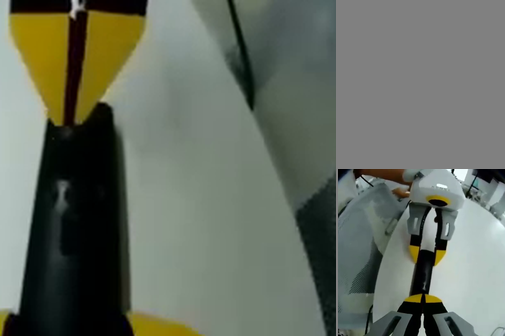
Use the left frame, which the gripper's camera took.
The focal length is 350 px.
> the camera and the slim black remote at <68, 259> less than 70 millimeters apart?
No.
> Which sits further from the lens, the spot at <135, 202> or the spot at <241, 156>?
The spot at <241, 156>.
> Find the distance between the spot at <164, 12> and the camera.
338 millimeters.
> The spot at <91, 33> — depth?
118 millimeters.
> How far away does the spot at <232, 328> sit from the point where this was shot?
144 millimeters.
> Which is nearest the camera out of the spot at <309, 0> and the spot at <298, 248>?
The spot at <298, 248>.
